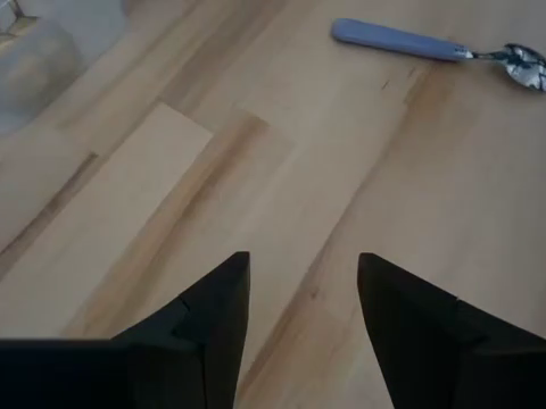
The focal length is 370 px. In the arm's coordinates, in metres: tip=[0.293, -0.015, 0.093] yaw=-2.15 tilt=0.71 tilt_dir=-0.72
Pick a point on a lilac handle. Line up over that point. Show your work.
Lilac handle: pixel (355, 32)
Where the gripper would land: (272, 304)
Offset right in the image ≈ 0.056 m
Offset up in the image ≈ 0.181 m
Image right, in the arm's axes = (cos(yaw), sin(yaw)) = (cos(-2.15), sin(-2.15)) = (-0.547, -0.837)
Image up, in the arm's axes = (-sin(yaw), cos(yaw)) = (0.837, -0.547)
Move = offset right × image right + offset up × image up = 0.056 × (-0.547, -0.837) + 0.181 × (0.837, -0.547) = (0.121, -0.146) m
Goal = tip + move = (0.293, -0.015) + (0.121, -0.146) = (0.414, -0.161) m
Length of the move = √(0.121² + (-0.146)²) = 0.190 m
Lined up before the move (within 0.02 m)? 0.190 ≥ 0.02, so no
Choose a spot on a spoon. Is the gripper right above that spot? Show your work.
Spoon: pixel (529, 68)
Where the gripper would land: (272, 304)
Offset right in the image ≈ 0.178 m
Offset up in the image ≈ 0.159 m
Image right, in the arm's axes = (cos(yaw), sin(yaw)) = (cos(-2.15), sin(-2.15)) = (-0.547, -0.837)
Image up, in the arm's axes = (-sin(yaw), cos(yaw)) = (0.837, -0.547)
Move = offset right × image right + offset up × image up = 0.178 × (-0.547, -0.837) + 0.159 × (0.837, -0.547) = (0.036, -0.236) m
Goal = tip + move = (0.293, -0.015) + (0.036, -0.236) = (0.329, -0.251) m
Length of the move = √(0.036² + (-0.236)²) = 0.239 m
Lined up (within 0.02 m)? 0.239 ≥ 0.02, so no
